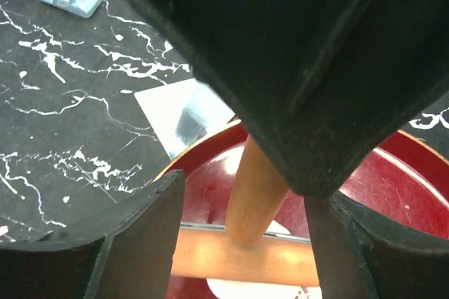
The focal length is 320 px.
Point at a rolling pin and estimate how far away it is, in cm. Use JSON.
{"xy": [260, 188], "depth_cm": 12.3}
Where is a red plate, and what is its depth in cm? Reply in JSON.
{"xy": [406, 182], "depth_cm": 26.3}
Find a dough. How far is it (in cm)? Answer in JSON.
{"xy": [236, 293], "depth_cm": 22.1}
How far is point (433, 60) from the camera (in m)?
0.055
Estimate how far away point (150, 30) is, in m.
0.303
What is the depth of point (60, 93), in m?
0.276
